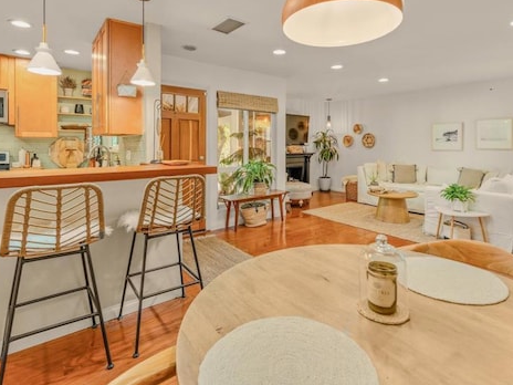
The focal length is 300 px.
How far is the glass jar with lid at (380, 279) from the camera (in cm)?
89.9
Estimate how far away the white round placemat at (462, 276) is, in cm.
105.7
